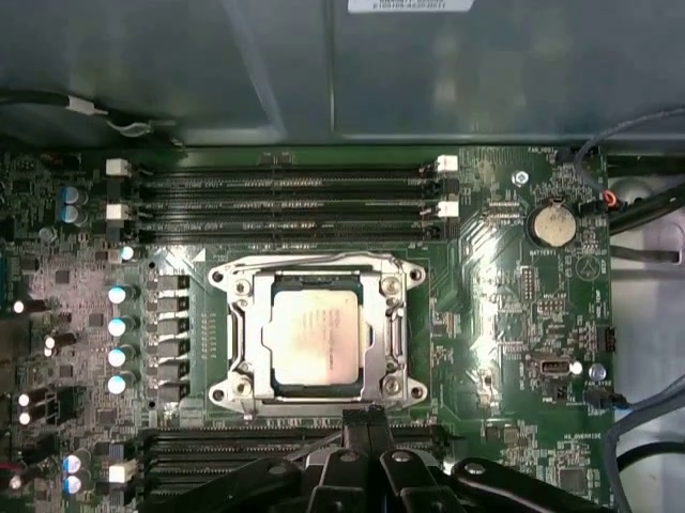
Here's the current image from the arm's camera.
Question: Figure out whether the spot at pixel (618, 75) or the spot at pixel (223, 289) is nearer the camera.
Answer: The nearer one is the spot at pixel (618, 75).

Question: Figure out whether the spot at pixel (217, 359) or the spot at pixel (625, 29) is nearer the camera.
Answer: Looks like the spot at pixel (625, 29).

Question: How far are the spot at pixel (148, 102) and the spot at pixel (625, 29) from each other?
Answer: That's roughly 15.9 cm.

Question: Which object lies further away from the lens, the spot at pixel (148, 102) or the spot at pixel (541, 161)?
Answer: The farther one is the spot at pixel (541, 161).

